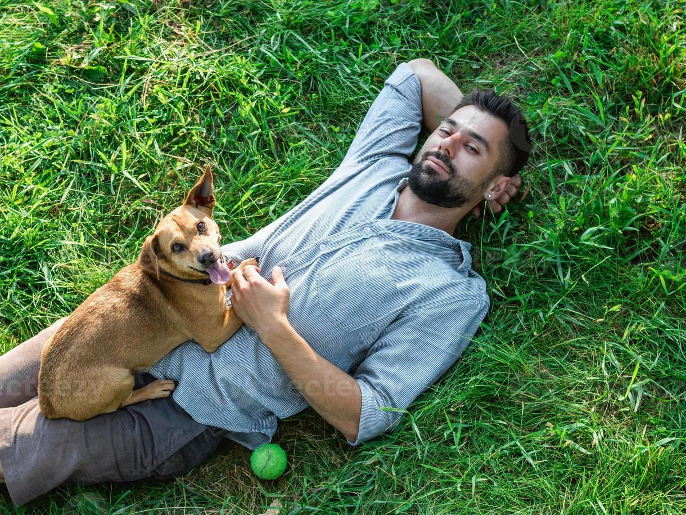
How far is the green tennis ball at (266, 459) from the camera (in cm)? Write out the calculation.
Endpoints: (250, 461), (286, 461)
Real size ≈ 21.9 cm
Size in the image = 286 − 250 = 36 px
Focal length ≈ 640 px
Depth = focal length × real size / size in the image = 640 × 21.9 / 36 = 389.3 cm
